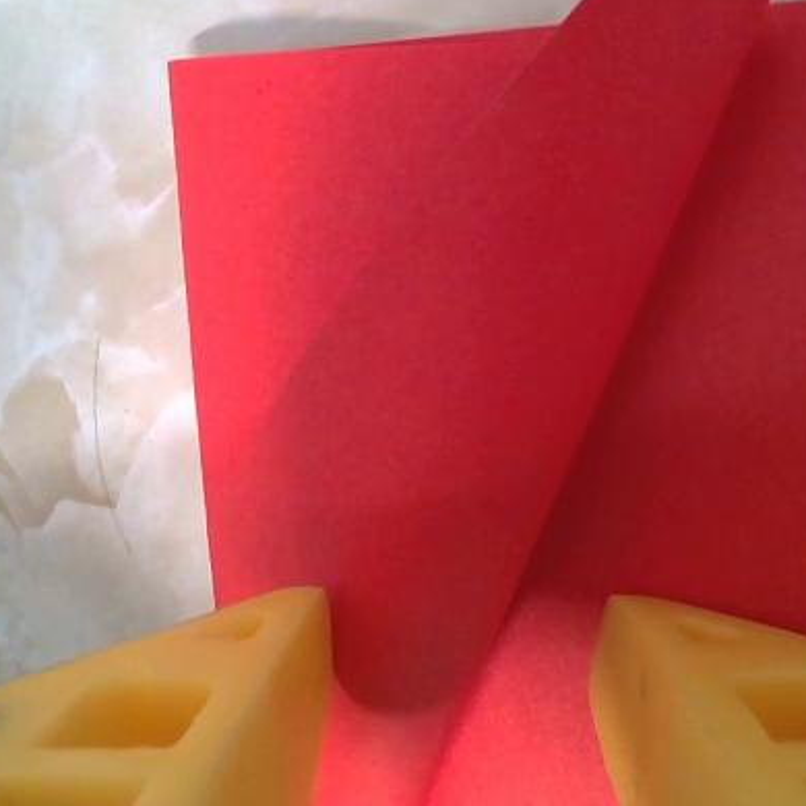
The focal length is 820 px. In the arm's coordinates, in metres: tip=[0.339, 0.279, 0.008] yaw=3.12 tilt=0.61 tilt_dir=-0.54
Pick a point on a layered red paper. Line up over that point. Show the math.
Layered red paper: at (569, 308)
Spot straight below the gripper: (477, 625)
Offset right in the picture: about 0.010 m
Offset up in the picture: about 0.038 m
Picture right, in the arm's axes = (cos(yaw), sin(yaw)) = (cos(3.12), sin(3.12)) = (-1.000, 0.022)
Picture up, in the arm's axes = (-sin(yaw), cos(yaw)) = (-0.022, -1.000)
Move = offset right * picture right + offset up * picture up = 0.010 * (-1.000, 0.022) + 0.038 * (-0.022, -1.000) = (-0.011, -0.038) m
New position = tip + move = (0.339, 0.279) + (-0.011, -0.038) = (0.328, 0.241) m
Distance to move = sqrt((-0.011)^2 + (-0.038)^2) = 0.040 m
Lined up before the move (within 0.02 m)? 0.040 >= 0.02, so no
